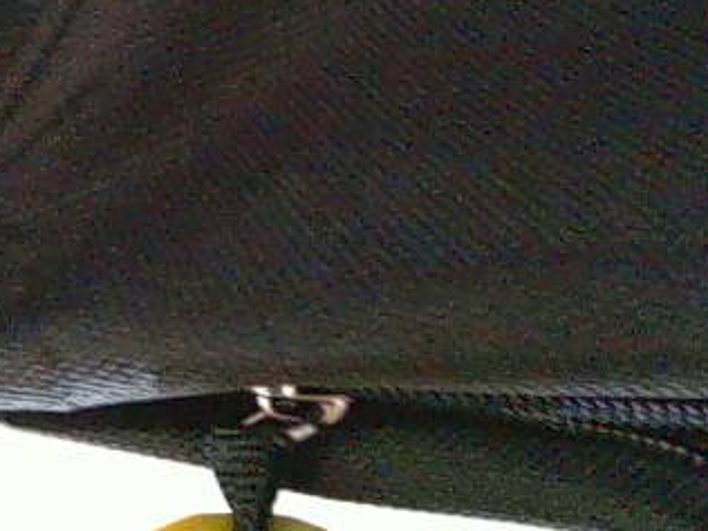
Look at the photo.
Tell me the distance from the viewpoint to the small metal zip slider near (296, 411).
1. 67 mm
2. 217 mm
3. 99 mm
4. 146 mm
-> 3. 99 mm
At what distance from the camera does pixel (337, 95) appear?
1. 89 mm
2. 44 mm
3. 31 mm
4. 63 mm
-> 1. 89 mm
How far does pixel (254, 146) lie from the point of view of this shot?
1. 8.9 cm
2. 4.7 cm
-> 1. 8.9 cm
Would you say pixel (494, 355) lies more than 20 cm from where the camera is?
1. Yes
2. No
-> 2. No
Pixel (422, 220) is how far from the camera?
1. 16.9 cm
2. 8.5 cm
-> 2. 8.5 cm
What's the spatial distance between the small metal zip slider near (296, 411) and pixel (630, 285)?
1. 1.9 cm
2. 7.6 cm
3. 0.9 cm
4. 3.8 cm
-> 4. 3.8 cm
